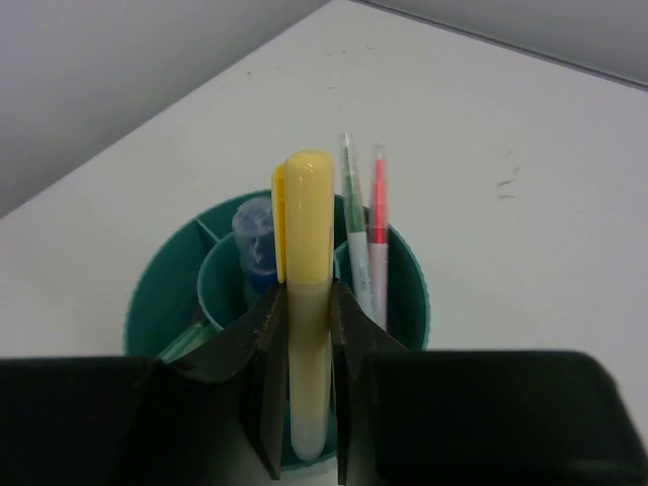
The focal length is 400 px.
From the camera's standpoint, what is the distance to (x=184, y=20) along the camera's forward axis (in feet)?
1.734

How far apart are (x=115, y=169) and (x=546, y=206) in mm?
409

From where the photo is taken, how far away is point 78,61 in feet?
1.468

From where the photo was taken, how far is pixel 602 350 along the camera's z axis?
271mm

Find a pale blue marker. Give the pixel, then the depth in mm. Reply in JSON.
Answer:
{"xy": [253, 231], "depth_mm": 181}

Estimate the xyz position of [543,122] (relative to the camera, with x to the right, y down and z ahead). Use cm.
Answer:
(22.6, -12.8, 41.3)

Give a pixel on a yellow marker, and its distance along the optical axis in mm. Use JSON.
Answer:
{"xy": [307, 233], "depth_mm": 125}

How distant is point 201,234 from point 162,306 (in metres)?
0.049

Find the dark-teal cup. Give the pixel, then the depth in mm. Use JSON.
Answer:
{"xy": [143, 304], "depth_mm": 207}

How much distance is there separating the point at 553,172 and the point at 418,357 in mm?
401

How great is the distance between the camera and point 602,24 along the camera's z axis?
0.486 m

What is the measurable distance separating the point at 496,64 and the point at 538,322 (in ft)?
1.119

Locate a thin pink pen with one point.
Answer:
(379,208)

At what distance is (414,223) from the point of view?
34.2 centimetres

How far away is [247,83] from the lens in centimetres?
46.8

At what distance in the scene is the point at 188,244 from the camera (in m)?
0.241

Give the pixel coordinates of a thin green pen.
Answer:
(349, 208)

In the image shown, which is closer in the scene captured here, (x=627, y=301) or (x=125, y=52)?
(x=627, y=301)

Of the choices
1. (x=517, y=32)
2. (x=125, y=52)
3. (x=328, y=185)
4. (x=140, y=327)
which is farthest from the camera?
(x=517, y=32)

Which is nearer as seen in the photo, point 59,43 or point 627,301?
point 627,301

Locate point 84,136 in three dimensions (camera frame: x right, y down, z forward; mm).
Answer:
(-304, -134, 491)

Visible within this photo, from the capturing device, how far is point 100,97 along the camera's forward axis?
0.485 meters
